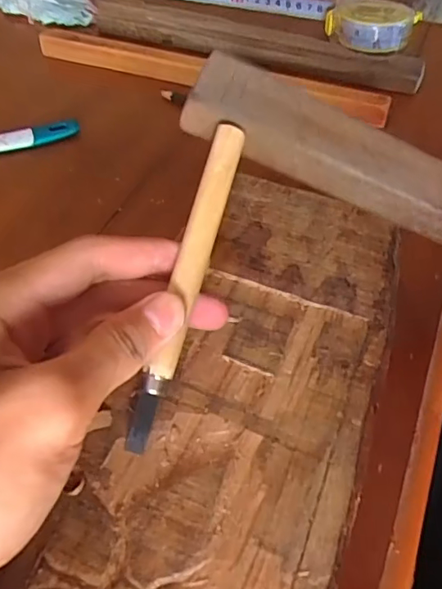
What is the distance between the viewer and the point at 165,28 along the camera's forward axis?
0.451 m

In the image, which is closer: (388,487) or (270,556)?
(270,556)

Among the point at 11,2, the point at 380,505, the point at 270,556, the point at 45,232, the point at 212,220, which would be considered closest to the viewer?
the point at 270,556

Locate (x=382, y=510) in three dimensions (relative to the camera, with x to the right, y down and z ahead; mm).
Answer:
(67, 90, 217)

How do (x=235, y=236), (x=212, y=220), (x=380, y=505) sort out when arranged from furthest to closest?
(x=235, y=236) > (x=380, y=505) > (x=212, y=220)

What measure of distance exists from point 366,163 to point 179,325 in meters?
0.099

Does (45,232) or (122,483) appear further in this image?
(45,232)

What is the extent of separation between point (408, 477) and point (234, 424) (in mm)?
88

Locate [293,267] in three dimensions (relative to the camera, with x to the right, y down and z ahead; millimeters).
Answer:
(34, -13, 243)

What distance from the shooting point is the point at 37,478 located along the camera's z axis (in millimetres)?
133

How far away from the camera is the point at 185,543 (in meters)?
0.170

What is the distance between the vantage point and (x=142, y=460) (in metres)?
0.189

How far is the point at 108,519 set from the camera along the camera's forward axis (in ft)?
0.576

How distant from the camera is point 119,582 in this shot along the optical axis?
0.537 feet

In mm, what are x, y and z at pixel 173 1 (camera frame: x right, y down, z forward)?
(-48, -298, 519)

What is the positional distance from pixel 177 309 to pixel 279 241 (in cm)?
8.8

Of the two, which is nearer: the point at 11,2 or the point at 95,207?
the point at 95,207

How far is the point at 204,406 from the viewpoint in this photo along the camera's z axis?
20.0 cm

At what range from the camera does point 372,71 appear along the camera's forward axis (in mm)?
403

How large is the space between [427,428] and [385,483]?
37 mm

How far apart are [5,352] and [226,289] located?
0.109 metres

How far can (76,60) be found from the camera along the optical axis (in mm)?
439

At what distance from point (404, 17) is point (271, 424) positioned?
379 mm
